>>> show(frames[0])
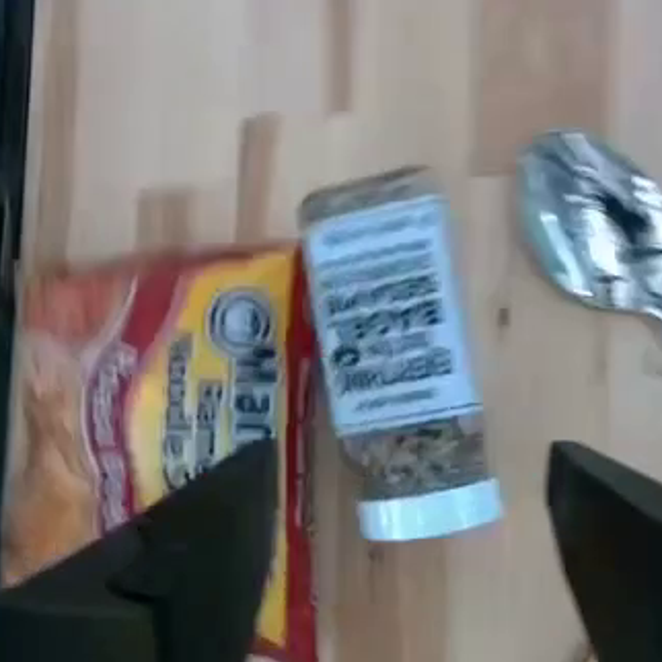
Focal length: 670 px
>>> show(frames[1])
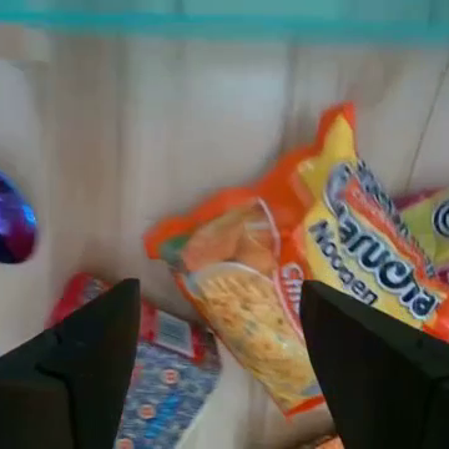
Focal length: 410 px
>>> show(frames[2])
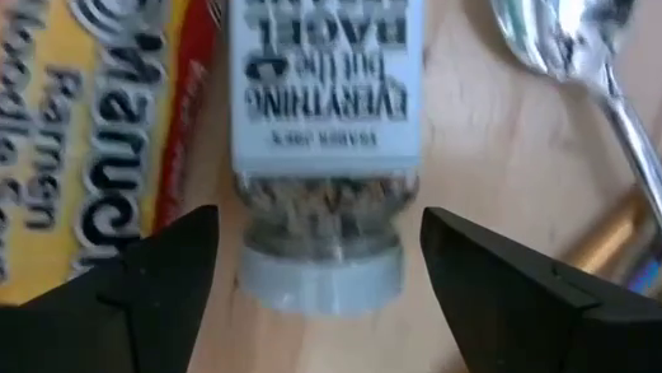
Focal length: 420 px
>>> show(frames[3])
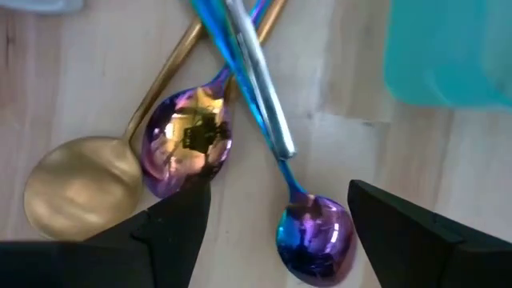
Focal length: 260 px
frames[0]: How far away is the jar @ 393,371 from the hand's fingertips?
84 millimetres
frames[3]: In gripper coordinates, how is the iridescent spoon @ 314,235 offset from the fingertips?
Right by 18 millimetres, down by 32 millimetres, forward by 11 millimetres
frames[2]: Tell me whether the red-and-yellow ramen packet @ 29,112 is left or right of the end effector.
Left
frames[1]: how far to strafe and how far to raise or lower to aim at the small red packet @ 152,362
Left by 25 millimetres, down by 65 millimetres
